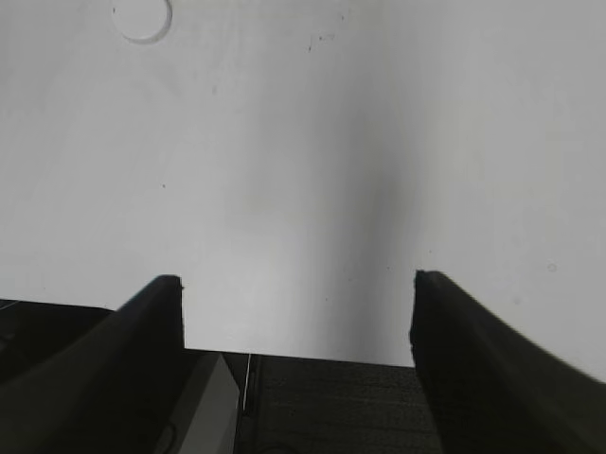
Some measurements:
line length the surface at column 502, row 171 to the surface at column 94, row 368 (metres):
0.32
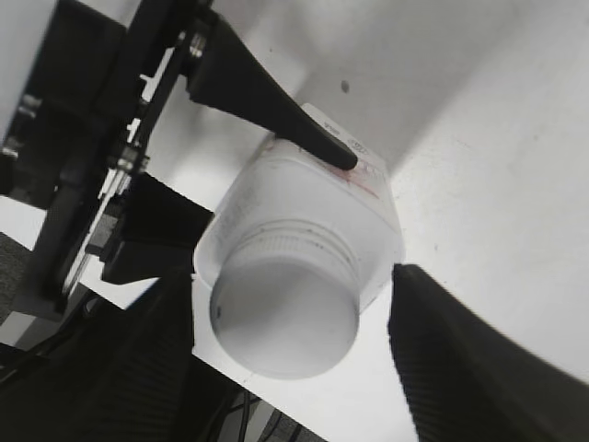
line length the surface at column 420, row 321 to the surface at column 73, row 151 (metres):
0.10
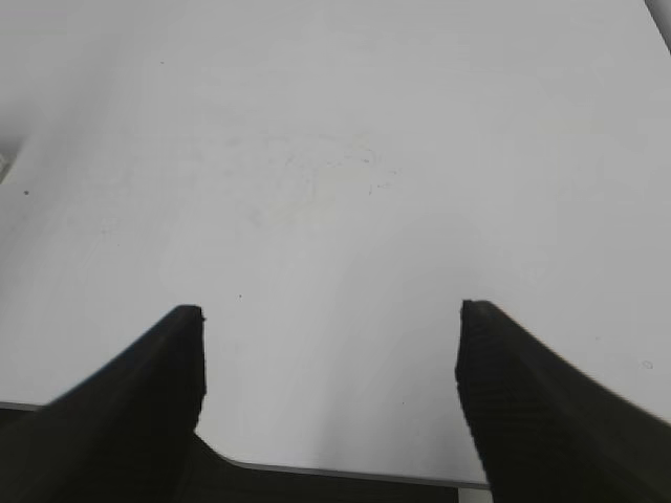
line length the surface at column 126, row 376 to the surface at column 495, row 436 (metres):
0.07
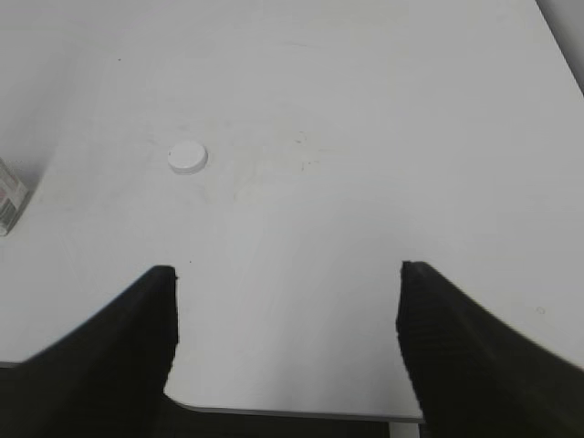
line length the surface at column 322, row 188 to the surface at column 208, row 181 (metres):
0.11
